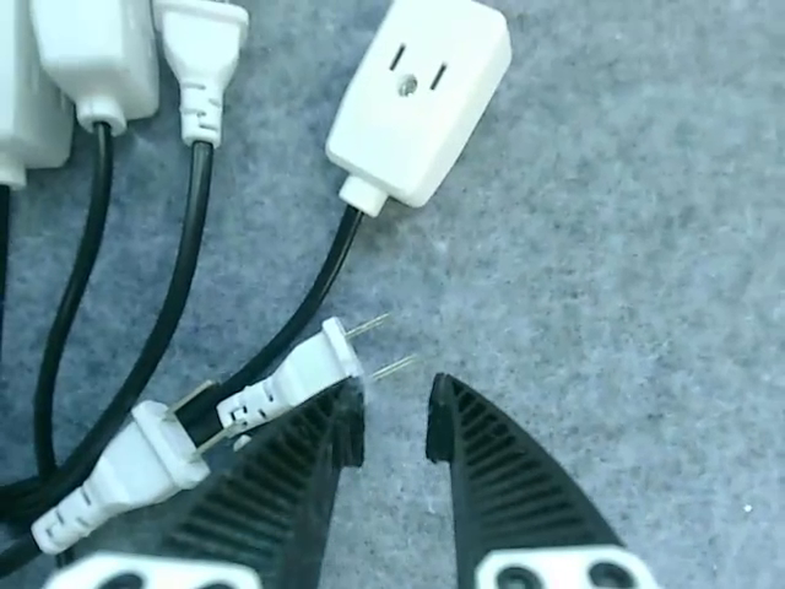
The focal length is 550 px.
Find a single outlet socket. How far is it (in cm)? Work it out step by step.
Position in the image: (420, 100)
Edges: (360, 64), (475, 124)
Apparent size = √((475 - 360)² + (124 - 64)²) = 130 px
Physical size ≈ 3.2 cm
Distance from the camera = focal length · physical size / apparent size = 550 · 3.2 / 130 = 13.5 cm
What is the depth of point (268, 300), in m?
0.148
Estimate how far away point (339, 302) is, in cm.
14.8
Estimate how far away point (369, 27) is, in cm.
15.6
